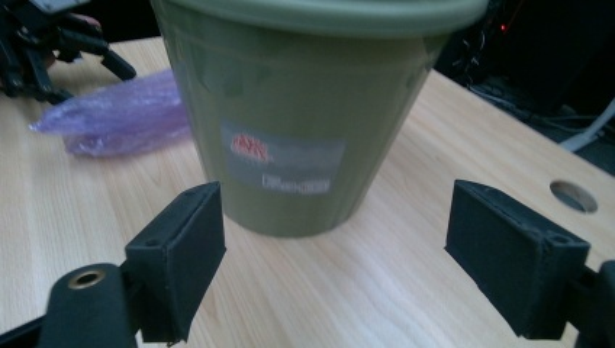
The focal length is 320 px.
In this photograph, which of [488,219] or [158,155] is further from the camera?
[158,155]

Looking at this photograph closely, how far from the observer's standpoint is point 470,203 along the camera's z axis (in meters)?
0.09

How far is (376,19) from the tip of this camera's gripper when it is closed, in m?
0.08

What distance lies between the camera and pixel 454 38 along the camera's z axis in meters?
1.55

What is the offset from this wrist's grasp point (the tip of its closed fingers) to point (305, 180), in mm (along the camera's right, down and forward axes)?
(-10, -2, 105)

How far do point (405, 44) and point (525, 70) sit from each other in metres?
2.00

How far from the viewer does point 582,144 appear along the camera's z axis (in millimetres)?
1558

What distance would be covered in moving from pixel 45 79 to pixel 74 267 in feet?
0.67

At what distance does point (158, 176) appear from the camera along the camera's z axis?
0.31 metres

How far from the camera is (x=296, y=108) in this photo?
17.2 cm

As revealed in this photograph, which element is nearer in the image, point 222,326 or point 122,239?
point 222,326

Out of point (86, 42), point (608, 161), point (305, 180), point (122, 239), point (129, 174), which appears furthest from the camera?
point (608, 161)

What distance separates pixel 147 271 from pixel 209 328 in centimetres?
18.3

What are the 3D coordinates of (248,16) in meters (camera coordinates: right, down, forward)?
(-0.025, -0.066, 0.133)

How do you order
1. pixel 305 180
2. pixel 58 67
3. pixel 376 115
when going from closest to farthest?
pixel 376 115 → pixel 305 180 → pixel 58 67

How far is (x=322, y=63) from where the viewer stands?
151 millimetres

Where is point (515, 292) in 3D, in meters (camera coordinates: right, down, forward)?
(0.048, 0.027, 0.071)

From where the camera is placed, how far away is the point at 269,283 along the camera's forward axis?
0.25 m

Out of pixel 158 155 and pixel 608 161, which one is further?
pixel 608 161

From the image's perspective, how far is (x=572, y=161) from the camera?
40.6 cm

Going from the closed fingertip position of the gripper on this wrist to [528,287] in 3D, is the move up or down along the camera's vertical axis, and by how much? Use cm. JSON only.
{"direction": "down", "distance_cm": 1.8}

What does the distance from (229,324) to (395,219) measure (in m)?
0.17

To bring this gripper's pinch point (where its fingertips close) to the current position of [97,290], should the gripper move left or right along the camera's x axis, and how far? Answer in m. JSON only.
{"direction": "left", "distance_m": 0.046}

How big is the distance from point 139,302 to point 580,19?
1934 millimetres

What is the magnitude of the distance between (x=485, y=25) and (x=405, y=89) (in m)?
1.89

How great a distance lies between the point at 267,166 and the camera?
0.21 metres

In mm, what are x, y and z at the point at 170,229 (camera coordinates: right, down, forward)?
(-30, 12, 70)
